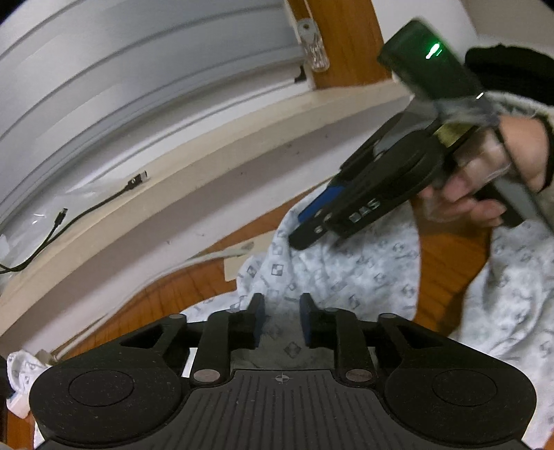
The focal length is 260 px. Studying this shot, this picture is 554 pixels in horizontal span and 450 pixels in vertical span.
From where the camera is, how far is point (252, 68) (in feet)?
1.032

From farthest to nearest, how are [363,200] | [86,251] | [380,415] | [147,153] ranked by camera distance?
[147,153], [86,251], [363,200], [380,415]

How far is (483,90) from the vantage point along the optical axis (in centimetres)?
9.5

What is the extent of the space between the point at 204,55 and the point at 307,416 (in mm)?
381

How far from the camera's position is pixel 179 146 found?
1.064ft

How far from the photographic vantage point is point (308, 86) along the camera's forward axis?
39.2 cm

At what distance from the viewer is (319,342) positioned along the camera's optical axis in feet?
0.321

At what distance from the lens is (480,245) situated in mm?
185

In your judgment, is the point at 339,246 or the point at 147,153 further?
the point at 147,153

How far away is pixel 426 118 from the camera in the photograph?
0.136m

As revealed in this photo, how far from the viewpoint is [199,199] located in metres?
0.287

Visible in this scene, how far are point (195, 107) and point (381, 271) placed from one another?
0.315 meters

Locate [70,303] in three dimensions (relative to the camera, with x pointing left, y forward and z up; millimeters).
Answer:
(267, 236, -84)

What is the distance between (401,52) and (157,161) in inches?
11.57

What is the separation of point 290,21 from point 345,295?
40.3cm

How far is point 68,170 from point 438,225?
44.5 centimetres

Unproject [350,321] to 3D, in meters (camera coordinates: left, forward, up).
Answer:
(-0.026, 0.093, -0.032)

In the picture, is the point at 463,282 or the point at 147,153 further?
the point at 147,153

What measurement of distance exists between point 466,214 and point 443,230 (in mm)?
52

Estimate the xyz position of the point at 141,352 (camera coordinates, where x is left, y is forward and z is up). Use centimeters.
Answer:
(4.3, 6.4, -3.5)

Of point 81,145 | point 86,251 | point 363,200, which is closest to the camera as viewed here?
point 363,200

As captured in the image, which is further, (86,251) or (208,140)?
(208,140)

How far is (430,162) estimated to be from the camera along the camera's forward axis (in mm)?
125
